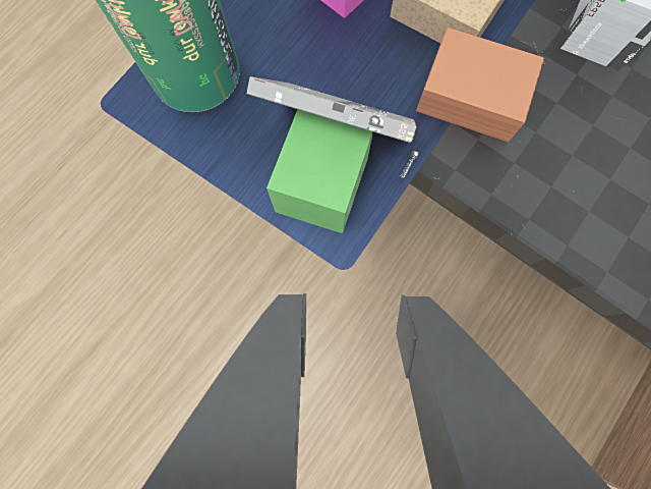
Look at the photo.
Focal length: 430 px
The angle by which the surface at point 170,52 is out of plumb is 0 degrees.
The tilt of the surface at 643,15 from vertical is 0 degrees.
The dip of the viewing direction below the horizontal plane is 76 degrees.
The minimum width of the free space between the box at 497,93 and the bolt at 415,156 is 1.3 in.
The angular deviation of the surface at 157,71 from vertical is 0 degrees.
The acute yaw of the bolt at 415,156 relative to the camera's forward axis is 30 degrees.
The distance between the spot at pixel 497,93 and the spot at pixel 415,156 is 2.7 in.
